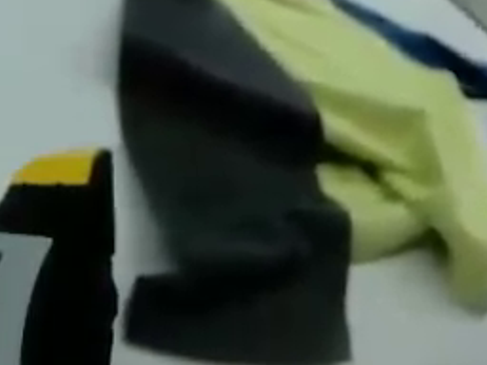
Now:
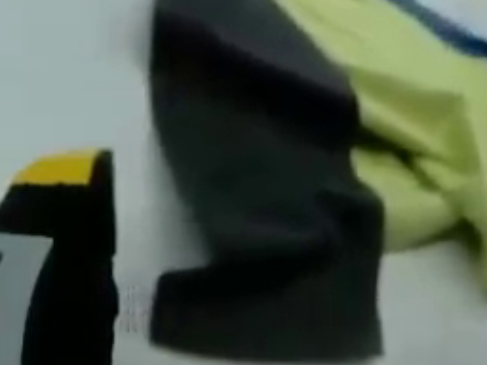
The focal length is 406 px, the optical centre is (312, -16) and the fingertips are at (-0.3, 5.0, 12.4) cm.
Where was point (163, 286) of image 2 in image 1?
[138, 292]
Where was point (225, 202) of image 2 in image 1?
[194, 216]
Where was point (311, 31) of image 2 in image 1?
[272, 50]
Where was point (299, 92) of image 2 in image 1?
[262, 110]
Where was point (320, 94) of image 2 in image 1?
[283, 111]
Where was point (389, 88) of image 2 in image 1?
[351, 104]
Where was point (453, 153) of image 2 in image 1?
[416, 165]
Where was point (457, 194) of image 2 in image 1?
[422, 205]
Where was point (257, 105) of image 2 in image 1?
[222, 124]
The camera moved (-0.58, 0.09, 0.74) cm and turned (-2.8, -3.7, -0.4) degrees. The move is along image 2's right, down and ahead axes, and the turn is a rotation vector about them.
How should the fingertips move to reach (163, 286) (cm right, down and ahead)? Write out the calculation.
In image 1: (138, 292)
Lens distortion: too large to triangulate
Depth ≈ 10.0 cm
Right of the camera ≈ -5.0 cm
Down from the camera ≈ 10.1 cm
From the fingertips = (right, down, depth) - fingertips = (-5.0, 10.1, 10.0) - (-0.3, 5.0, 12.4) = (-4.7, 5.1, -2.4) cm
If I closed now, would that point be between the fingertips? no
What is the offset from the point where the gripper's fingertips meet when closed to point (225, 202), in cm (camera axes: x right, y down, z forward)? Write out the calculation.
In image 1: (194, 216)
Lens distortion: too large to triangulate
Depth ≈ 13.2 cm
Right of the camera ≈ -3.2 cm
Down from the camera ≈ 8.1 cm
From the fingertips = (right, down, depth) - fingertips = (-3.2, 8.1, 13.2) - (-0.3, 5.0, 12.4) = (-2.9, 3.1, 0.8) cm
If I closed now, would that point be between the fingertips? no
